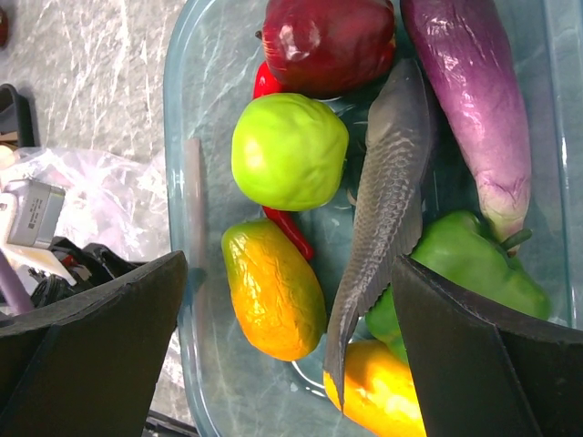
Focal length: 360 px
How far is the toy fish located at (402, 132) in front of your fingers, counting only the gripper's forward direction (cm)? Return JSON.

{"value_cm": 8.3}

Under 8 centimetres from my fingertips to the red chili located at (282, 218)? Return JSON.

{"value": false}

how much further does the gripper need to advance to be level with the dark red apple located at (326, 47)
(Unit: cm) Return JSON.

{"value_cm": 12.9}

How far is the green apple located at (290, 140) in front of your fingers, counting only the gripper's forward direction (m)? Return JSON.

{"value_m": 0.085}

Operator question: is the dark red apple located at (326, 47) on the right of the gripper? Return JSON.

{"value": true}

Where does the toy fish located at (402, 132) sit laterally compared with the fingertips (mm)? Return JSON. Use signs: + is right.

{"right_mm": 62}

